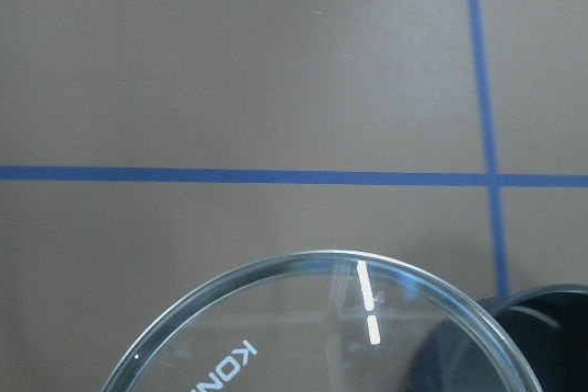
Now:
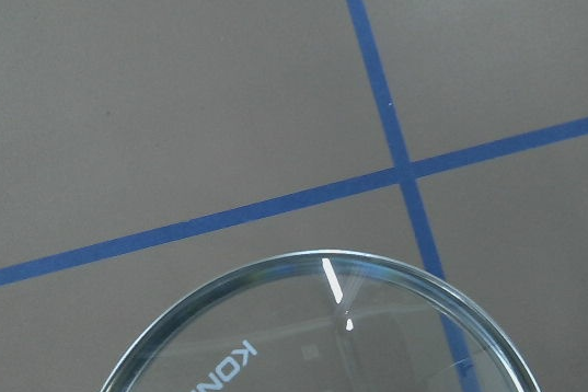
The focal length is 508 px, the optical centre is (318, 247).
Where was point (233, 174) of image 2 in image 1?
out of view
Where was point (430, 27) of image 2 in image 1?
[9, 60]
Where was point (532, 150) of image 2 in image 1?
[57, 183]
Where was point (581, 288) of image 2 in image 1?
[56, 304]
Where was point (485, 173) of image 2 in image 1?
[10, 191]
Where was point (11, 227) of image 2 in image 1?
out of view
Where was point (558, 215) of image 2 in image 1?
[59, 240]
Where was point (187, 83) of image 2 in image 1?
out of view
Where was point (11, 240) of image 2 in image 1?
out of view
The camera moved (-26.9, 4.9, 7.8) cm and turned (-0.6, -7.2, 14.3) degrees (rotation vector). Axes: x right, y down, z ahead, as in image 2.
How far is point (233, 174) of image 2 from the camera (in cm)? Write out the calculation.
In image 1: out of view, so can't triangulate
Depth by eye ≈ 30.3 cm
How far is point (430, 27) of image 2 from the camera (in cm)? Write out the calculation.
In image 1: (9, 60)
Lens distortion: small
Without the rotation = (9, 60) rotated by (0.6, 7.2, -14.3) degrees = (56, 136)
Shift in x = 56 - 430 = -374 px
Pixels from centre = 56 - 318 = -262 px
Depth = (focal length × move right - pixels from centre × move ahead) / shift = (508 × (-26.9) - (-262) × 7.8) / (-374) = (-13665.2 - (-2043.6)) / (-374) = -11621.6 / (-374) = 31.1 cm
